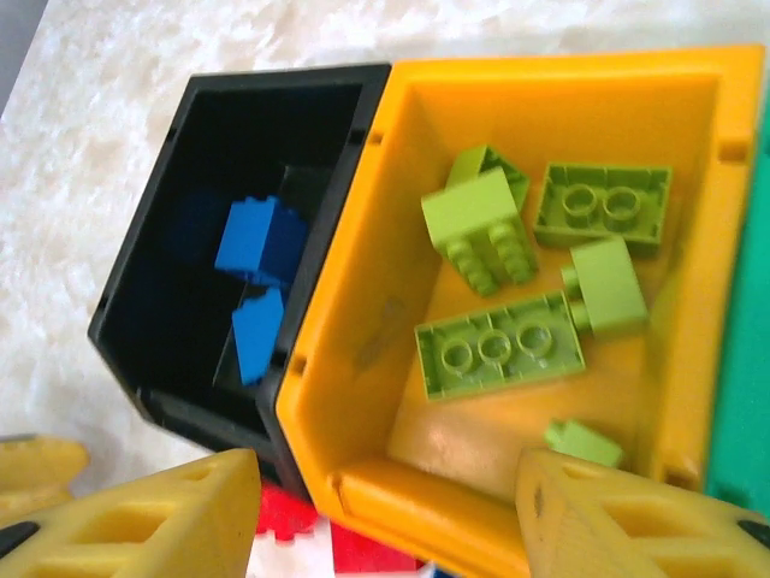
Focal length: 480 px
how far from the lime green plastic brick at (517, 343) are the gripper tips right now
about 11.5 centimeters

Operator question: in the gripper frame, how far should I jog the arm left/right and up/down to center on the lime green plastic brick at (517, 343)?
5.4 centimeters right; 3.0 centimeters down

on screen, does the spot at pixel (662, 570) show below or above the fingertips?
below

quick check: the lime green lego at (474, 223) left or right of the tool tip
right

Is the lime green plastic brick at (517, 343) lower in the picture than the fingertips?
no

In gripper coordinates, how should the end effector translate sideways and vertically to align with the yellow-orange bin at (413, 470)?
1.2 centimeters right; 8.9 centimeters down

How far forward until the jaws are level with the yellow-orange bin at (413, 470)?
about 8.6 centimeters

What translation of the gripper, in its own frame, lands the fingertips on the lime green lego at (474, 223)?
3.1 centimeters right; 2.3 centimeters up; 9.0 centimeters forward

